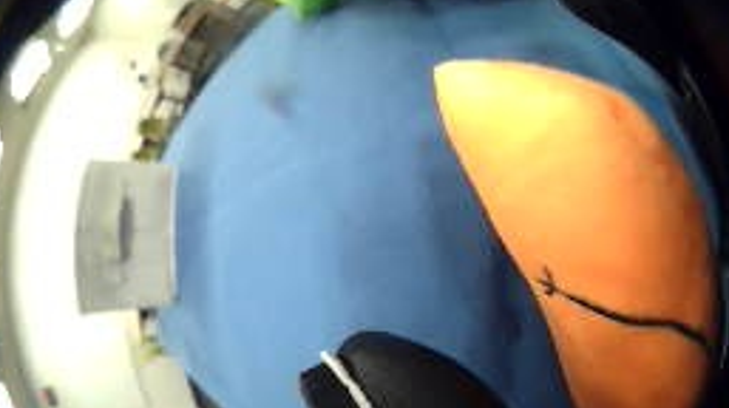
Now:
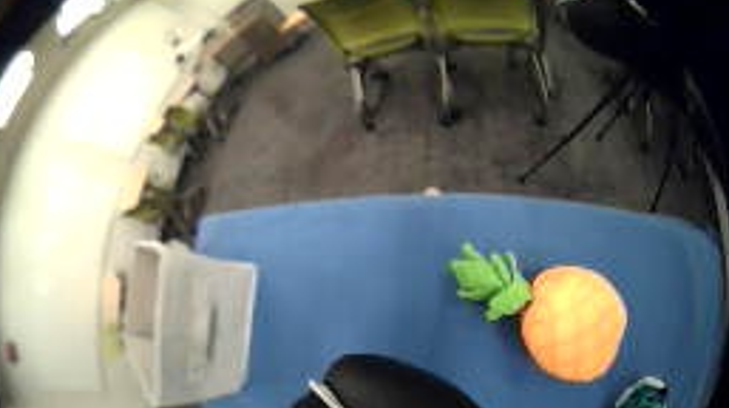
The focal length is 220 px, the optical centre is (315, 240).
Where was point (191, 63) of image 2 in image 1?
[153, 78]
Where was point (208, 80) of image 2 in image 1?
[173, 88]
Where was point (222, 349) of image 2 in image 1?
[143, 253]
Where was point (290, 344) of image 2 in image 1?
[192, 213]
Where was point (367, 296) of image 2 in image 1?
[238, 104]
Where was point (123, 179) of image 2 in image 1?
hidden
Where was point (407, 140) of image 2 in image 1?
hidden
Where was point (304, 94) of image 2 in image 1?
hidden
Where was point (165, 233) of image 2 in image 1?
hidden
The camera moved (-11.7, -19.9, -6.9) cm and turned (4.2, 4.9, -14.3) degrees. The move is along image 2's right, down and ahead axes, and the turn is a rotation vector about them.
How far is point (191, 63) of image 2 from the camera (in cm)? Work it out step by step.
Same point in image 1: (153, 78)
Lens distortion: too large to triangulate
Depth ≈ 238.0 cm
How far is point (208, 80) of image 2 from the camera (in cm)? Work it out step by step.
Same point in image 1: (173, 88)
Lens distortion: too large to triangulate
Depth ≈ 257.3 cm
